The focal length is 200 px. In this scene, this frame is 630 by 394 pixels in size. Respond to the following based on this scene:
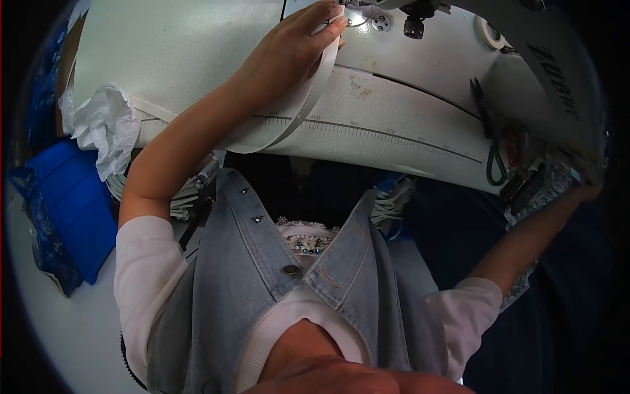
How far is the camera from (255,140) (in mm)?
241

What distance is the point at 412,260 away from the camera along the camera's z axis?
3.473ft

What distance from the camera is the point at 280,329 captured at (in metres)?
0.17

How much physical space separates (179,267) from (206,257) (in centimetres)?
3.6

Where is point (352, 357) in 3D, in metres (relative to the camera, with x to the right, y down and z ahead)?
(0.038, 0.160, 0.151)

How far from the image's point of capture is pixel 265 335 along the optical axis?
0.535 ft

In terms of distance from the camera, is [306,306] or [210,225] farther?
[210,225]

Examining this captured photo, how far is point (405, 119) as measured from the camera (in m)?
0.23

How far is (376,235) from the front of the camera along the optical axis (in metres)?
0.31

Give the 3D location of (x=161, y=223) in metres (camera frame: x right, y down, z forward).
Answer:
(-0.193, 0.032, 0.199)

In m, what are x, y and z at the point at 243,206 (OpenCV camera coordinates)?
(-0.107, 0.013, 0.294)

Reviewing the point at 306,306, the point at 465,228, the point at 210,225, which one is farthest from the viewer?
the point at 465,228

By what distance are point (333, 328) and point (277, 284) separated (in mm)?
78

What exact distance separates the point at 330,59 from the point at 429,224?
3.096 feet

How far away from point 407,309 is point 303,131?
9.93 inches

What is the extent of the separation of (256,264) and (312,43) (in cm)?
22.7

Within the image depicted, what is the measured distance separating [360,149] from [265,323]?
236 millimetres

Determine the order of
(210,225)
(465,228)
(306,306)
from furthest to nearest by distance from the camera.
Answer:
(465,228), (210,225), (306,306)

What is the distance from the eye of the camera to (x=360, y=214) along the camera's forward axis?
11.28 inches

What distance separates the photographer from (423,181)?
0.89m

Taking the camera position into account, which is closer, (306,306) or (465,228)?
(306,306)

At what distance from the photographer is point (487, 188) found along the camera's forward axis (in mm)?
287
